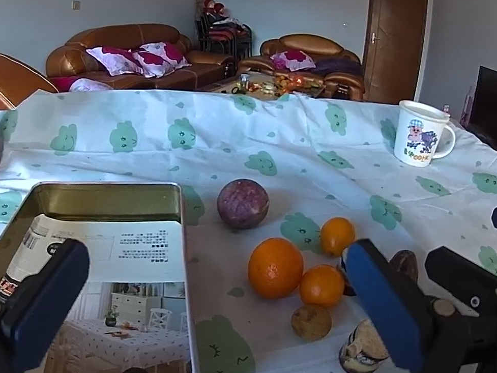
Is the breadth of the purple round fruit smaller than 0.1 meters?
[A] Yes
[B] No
[A]
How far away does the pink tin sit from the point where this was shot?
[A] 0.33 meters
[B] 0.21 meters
[B]
